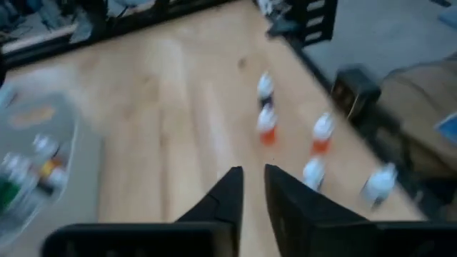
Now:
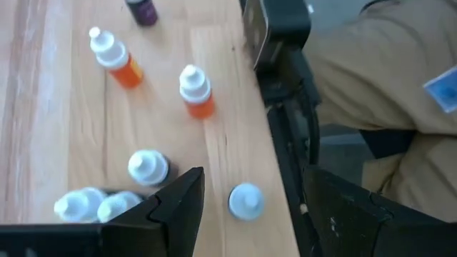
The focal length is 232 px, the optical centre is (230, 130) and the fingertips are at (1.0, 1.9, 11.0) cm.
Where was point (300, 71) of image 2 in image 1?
[381, 113]
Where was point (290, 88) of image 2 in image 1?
[377, 122]
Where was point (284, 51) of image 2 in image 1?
[367, 104]
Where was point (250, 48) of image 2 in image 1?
[341, 108]
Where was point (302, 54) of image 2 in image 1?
[377, 105]
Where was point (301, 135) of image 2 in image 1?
[393, 149]
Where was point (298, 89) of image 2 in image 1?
[383, 121]
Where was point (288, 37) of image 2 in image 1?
[368, 96]
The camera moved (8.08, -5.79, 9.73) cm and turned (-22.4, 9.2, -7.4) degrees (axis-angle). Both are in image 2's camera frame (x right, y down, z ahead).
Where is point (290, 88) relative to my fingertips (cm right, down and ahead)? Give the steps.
Same point in image 1: (377, 122)
Lens distortion: small
Corrected for the turn = (377, 122) rotated by (22.4, -9.2, 7.4) degrees = (343, 47)
Disparity in x = 343 - 290 = 53 px
Pixels from centre = 343 - 230 = 113 px
Depth = (focal length * move right - pixels from centre * move ahead) / disparity = (232 * 8.08 - 113 * 9.73) / 53 = (1874.56 - 1099.49) / 53 = 775.07 / 53 = 14.6 cm
Right of the camera = (x - centre x) * depth / focal length = (290 - 230) * 14.6 / 232 = 3.8 cm
Down from the camera = (y - centre y) * depth / focal length = (88 - 130) * 14.6 / 232 = -2.6 cm
Offset = (right, down, depth) - fingertips = (3.8, -2.6, 14.6) - (1.0, 1.9, 11.0) = (2.8, -4.5, 3.6) cm
If I closed now, would that point be between the fingertips? no
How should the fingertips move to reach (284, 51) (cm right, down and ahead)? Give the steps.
Same point in image 1: (367, 104)
Lens distortion: small
Corrected for the turn = (367, 104) rotated by (22.4, -9.2, 7.4) degrees = (340, 27)
Disparity in x = 340 - 284 = 56 px
Pixels from centre = 340 - 230 = 110 px
Depth = (focal length * move right - pixels from centre * move ahead) / disparity = (232 * 8.08 - 110 * 9.73) / 56 = (1874.56 - 1070.3) / 56 = 804.26 / 56 = 14.4 cm
Right of the camera = (x - centre x) * depth / focal length = (284 - 230) * 14.4 / 232 = 3.4 cm
Down from the camera = (y - centre y) * depth / focal length = (51 - 130) * 14.4 / 232 = -4.9 cm
Offset = (right, down, depth) - fingertips = (3.4, -4.9, 14.4) - (1.0, 1.9, 11.0) = (2.4, -6.8, 3.4) cm
If I closed now, would that point be between the fingertips? no
